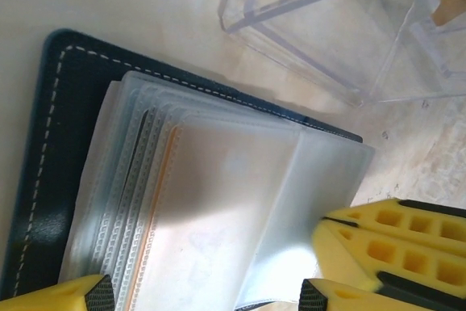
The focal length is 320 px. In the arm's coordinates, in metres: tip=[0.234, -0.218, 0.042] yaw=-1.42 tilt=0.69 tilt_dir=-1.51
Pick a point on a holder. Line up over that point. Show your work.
Holder: pixel (55, 149)
Where the gripper would land: (177, 263)
Error right in the picture ≈ -0.026 m
Error up in the picture ≈ 0.043 m
Picture right, in the arm's axes = (cos(yaw), sin(yaw)) = (cos(-1.42), sin(-1.42)) = (0.150, -0.989)
Picture up, in the arm's axes = (-sin(yaw), cos(yaw)) = (0.989, 0.150)
Move = error right · picture right + error up · picture up = -0.026 · (0.150, -0.989) + 0.043 · (0.989, 0.150) = (0.039, 0.032) m
New position = tip + move = (0.234, -0.218) + (0.039, 0.032) = (0.273, -0.186) m
Distance to move = √(0.039² + 0.032²) = 0.050 m
Lined up already (within 0.02 m)? 0.050 ≥ 0.02, so no
